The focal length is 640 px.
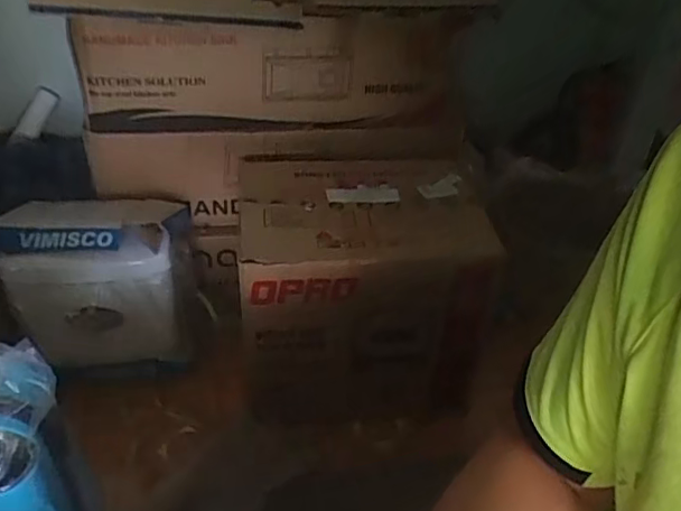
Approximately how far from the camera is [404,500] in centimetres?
138.4

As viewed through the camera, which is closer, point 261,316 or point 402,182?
point 261,316

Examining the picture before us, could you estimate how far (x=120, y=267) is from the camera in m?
1.260

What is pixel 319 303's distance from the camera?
3.881 ft

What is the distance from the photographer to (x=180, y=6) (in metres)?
1.361

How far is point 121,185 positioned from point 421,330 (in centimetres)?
81.9

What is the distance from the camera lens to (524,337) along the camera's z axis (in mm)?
1451

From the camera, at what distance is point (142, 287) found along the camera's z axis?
129.3cm

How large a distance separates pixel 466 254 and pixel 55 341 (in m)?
0.858

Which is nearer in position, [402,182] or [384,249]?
[384,249]

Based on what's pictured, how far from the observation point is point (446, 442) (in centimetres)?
142.1

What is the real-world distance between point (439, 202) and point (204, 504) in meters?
0.762

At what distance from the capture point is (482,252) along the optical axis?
4.182 feet

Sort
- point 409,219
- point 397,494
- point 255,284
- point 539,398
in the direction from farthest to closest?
point 397,494 → point 409,219 → point 255,284 → point 539,398

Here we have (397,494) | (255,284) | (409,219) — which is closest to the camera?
(255,284)

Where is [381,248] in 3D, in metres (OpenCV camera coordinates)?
(0.075, -0.013, 1.184)

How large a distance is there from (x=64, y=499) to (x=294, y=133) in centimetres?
93.4

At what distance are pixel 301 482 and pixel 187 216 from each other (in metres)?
0.636

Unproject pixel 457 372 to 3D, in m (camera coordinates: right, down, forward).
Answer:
(0.257, 0.257, 1.410)

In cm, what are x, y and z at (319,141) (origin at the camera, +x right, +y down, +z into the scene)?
(-4.8, -26.2, 148.2)

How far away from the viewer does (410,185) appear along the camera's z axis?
144.7 centimetres

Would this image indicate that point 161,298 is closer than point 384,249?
No

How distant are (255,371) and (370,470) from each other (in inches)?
13.42
